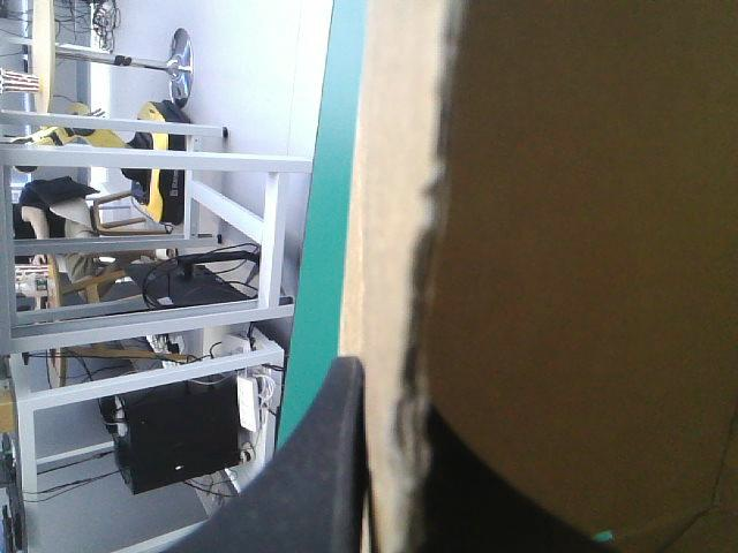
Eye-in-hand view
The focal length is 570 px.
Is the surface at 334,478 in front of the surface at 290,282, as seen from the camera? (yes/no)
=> Yes.
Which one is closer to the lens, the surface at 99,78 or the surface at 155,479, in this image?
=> surface at 155,479
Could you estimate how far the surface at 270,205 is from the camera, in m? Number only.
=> 2.5
